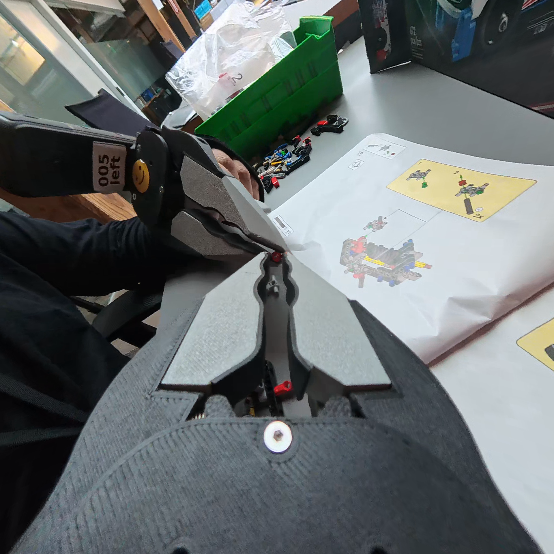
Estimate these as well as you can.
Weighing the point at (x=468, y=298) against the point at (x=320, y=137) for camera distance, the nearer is the point at (x=468, y=298).
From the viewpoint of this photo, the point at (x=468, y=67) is 0.27 meters away.
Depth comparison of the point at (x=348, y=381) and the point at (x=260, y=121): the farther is the point at (x=260, y=121).
